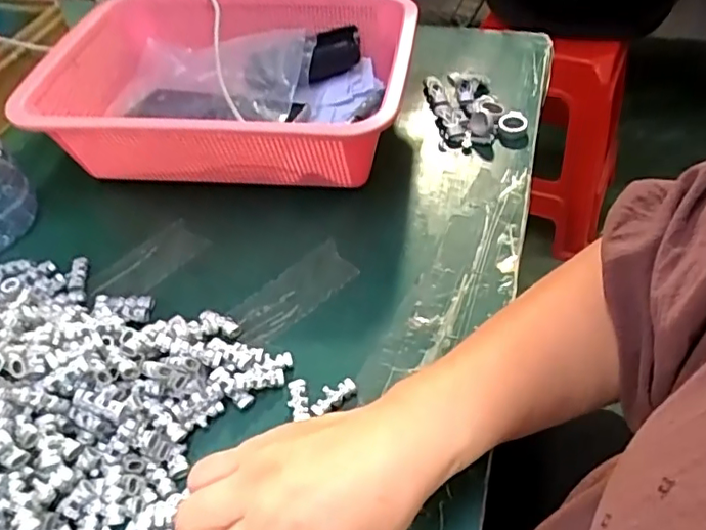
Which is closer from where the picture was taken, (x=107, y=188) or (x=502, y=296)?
(x=502, y=296)

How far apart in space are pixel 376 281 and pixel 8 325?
9.16 inches

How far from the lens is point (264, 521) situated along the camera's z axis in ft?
0.83

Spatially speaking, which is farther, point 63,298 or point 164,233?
point 164,233

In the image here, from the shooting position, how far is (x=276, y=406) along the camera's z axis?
1.213 feet

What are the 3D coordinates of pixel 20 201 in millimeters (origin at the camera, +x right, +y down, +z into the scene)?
(-270, -52, 521)

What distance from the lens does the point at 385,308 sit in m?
0.41

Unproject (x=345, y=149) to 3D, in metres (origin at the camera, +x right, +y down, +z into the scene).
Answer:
(-0.005, -0.084, 0.442)

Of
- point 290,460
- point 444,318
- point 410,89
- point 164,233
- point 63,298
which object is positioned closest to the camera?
point 290,460

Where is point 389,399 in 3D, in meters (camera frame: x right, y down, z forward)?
(0.018, 0.067, 0.294)

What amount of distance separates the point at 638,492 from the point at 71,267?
41.1 centimetres

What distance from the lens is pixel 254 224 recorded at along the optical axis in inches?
18.97

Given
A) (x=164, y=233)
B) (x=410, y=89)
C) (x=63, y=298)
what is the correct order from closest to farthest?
(x=63, y=298) → (x=164, y=233) → (x=410, y=89)

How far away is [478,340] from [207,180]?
28.7 centimetres

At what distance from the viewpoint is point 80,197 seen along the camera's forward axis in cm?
52.6

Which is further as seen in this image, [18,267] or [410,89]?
[410,89]

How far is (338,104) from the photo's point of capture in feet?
1.79

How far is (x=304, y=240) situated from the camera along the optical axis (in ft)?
1.52

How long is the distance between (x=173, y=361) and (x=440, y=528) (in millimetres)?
187

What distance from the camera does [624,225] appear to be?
12.75 inches

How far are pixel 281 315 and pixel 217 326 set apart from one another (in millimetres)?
43

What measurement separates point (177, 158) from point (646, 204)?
34.5 centimetres

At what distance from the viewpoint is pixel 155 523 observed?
31.6cm
